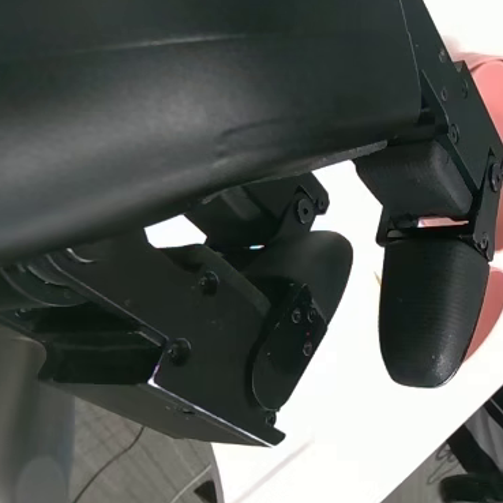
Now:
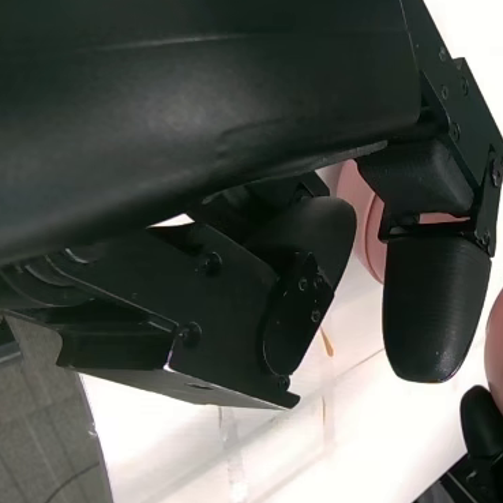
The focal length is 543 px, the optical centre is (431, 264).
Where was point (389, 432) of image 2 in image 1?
hidden
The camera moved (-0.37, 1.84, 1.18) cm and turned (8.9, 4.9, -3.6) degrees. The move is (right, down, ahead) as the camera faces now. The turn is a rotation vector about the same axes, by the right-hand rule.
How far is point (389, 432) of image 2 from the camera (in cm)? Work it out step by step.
Match in image 1: hidden, so can't triangulate
Depth by eye ≈ 59.3 cm
